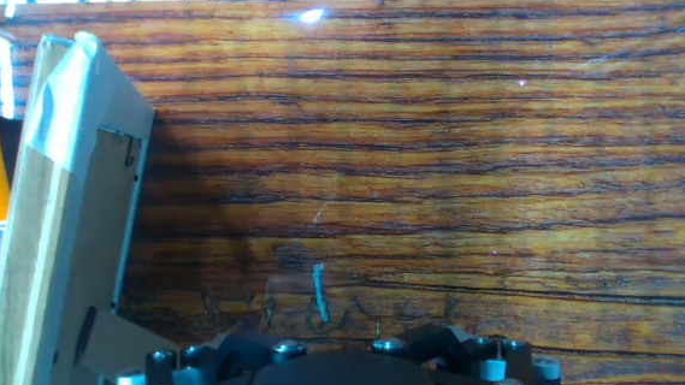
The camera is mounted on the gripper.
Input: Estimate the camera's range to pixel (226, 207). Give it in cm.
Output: Around 41.5 cm
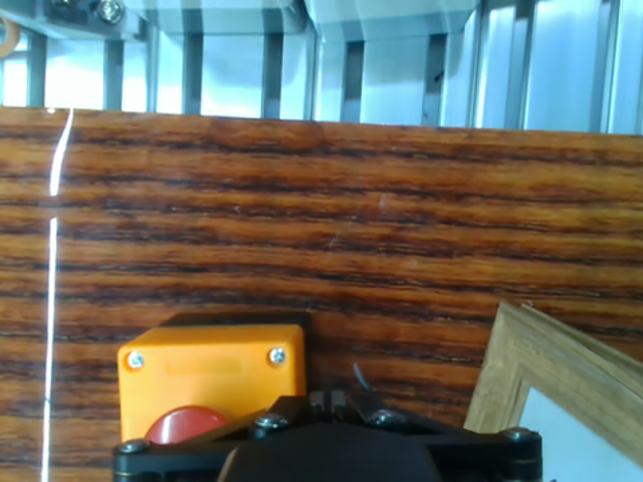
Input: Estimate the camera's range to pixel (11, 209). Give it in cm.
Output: Around 31.0 cm
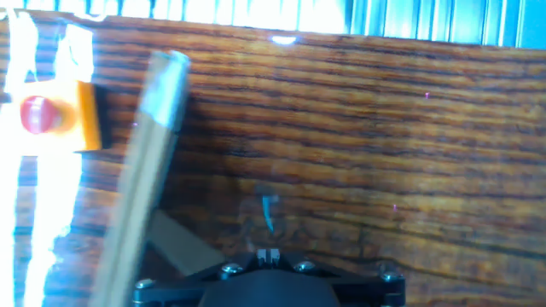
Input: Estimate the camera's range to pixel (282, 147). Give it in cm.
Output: Around 46.1 cm
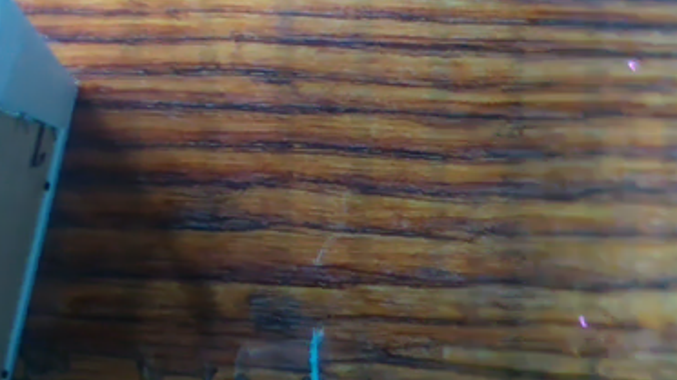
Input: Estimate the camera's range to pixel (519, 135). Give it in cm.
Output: Around 41.5 cm
